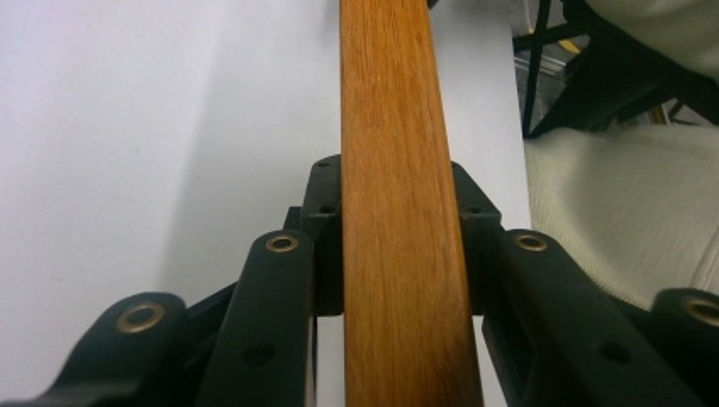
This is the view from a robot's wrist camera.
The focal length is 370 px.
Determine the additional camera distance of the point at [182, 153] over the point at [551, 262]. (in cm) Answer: 13.8cm
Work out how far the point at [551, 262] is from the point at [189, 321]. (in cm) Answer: 6.8cm
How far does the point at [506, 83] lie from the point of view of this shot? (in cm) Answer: 30.4cm
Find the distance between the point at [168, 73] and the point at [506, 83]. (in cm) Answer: 25.3cm
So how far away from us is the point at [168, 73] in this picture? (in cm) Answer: 22.3cm
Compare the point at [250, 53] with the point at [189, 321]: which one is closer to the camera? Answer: The point at [189, 321]
